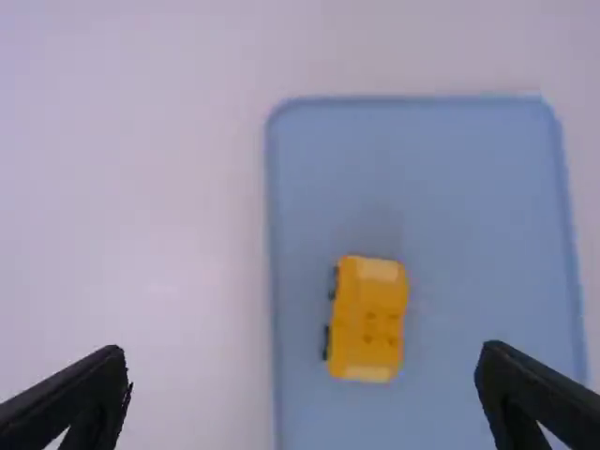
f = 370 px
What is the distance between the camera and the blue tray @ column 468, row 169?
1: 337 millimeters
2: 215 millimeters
1
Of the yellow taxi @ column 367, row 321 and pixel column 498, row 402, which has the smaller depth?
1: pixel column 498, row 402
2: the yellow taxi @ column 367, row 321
1
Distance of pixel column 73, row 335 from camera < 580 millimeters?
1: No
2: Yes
2
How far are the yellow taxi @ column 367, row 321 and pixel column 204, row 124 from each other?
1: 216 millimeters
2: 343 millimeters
1
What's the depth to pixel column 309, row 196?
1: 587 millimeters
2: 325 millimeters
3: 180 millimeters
2
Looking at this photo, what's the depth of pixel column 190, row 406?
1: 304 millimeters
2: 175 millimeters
1
